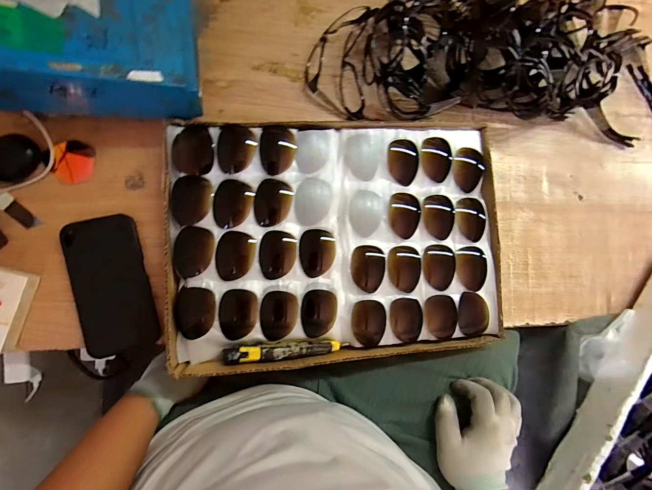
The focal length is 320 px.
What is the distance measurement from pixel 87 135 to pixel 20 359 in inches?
12.38

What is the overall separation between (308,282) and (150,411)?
0.812 ft

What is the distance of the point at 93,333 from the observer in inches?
18.34

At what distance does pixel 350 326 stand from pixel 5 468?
69.8 cm

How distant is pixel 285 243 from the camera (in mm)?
445

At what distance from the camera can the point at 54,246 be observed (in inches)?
15.31

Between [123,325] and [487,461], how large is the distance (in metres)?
0.544

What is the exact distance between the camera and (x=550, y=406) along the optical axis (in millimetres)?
525

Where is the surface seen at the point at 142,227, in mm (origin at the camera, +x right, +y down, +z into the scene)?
(-237, -22, 416)

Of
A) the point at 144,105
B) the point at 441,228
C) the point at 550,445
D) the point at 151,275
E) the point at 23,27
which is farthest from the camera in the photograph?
the point at 550,445

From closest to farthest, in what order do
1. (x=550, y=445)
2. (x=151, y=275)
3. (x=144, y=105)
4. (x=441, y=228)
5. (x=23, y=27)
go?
(x=23, y=27) < (x=144, y=105) < (x=151, y=275) < (x=441, y=228) < (x=550, y=445)

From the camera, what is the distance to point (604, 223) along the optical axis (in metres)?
0.542

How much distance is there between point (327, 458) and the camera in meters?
0.316

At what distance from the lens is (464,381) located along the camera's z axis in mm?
427

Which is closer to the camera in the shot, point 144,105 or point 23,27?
point 23,27

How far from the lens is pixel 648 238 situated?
0.556m

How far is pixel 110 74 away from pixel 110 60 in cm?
1.7

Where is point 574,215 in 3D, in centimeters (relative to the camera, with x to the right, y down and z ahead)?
(40.6, -4.8, 53.1)

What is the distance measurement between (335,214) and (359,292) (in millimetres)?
106

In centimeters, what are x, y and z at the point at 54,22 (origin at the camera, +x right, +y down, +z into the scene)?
(-25.5, -20.9, 30.2)

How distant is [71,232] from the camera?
0.421m

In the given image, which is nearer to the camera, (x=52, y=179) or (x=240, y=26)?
(x=52, y=179)

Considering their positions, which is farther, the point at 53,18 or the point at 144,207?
the point at 144,207
